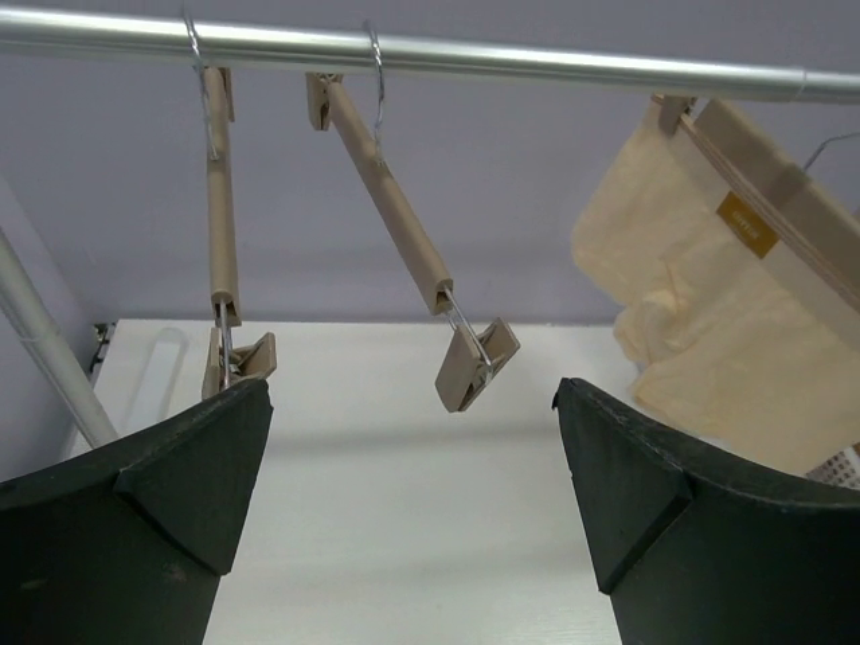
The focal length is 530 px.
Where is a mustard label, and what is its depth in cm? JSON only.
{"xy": [759, 238], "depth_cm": 40.1}
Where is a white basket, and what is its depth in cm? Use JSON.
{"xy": [840, 470], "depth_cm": 58.7}
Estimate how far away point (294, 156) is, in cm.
52.9
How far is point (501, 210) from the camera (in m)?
0.607
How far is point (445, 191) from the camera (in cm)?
57.9
